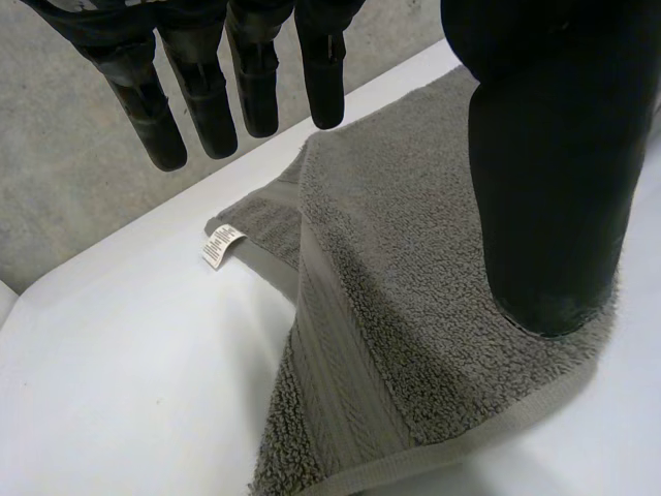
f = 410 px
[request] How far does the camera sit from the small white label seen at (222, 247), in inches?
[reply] 14.2
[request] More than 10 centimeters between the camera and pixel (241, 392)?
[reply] yes
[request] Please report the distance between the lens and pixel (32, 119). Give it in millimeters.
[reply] 536
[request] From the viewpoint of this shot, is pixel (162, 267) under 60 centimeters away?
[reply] yes
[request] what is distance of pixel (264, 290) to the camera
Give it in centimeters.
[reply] 30.1
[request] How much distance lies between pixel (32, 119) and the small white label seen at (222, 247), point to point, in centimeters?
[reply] 39.0
